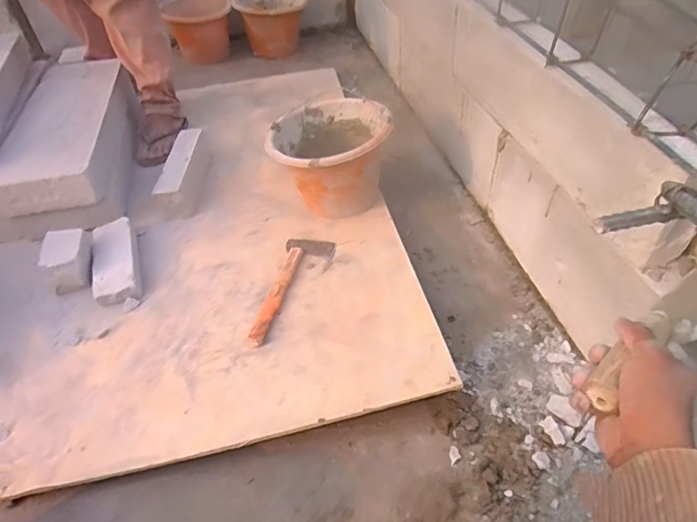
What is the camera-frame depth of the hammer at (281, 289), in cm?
84.8
